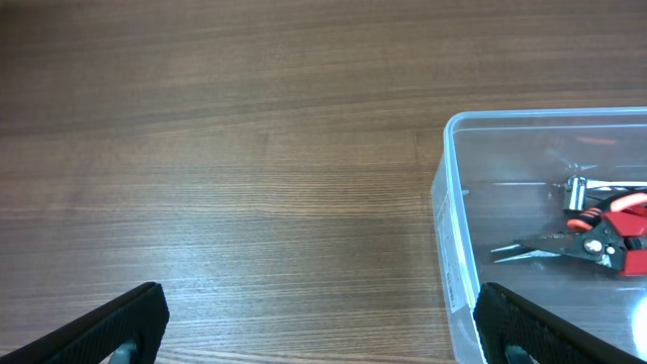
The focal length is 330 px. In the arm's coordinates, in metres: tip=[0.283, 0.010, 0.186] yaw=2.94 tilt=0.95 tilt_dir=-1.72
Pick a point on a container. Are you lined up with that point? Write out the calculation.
Container: at (516, 151)
Going straight down, the gripper lands at: (339, 338)
Offset right in the image ≈ 0.155 m
Offset up in the image ≈ 0.142 m
Image right, in the arm's axes = (cos(yaw), sin(yaw)) = (cos(2.94), sin(2.94)) = (-0.980, 0.200)
Image up, in the arm's axes = (-sin(yaw), cos(yaw)) = (-0.200, -0.980)
Move = offset right × image right + offset up × image up = 0.155 × (-0.980, 0.200) + 0.142 × (-0.200, -0.980) = (-0.180, -0.108) m
New position = tip + move = (0.283, 0.010) + (-0.180, -0.108) = (0.103, -0.098) m
Distance to move = √((-0.180)² + (-0.108)²) = 0.210 m
Lined up (within 0.02 m)? 0.210 ≥ 0.02, so no
